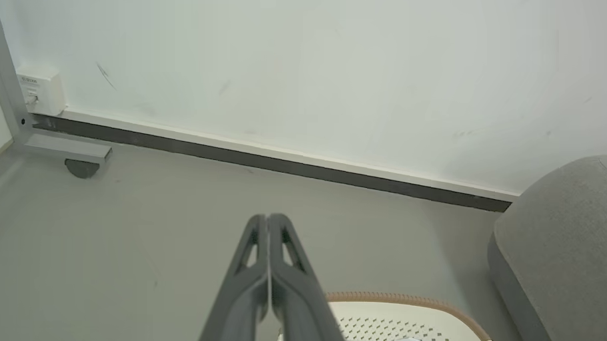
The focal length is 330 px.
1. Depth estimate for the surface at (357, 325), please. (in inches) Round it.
Roughly 19 in.
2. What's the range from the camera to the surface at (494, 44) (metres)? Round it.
Roughly 0.69 m.
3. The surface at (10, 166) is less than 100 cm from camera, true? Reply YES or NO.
YES.
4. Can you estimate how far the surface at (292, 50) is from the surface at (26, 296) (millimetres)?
Roughly 644 mm.
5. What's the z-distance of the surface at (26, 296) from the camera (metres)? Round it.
Roughly 0.43 m.
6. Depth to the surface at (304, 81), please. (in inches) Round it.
Roughly 28 in.
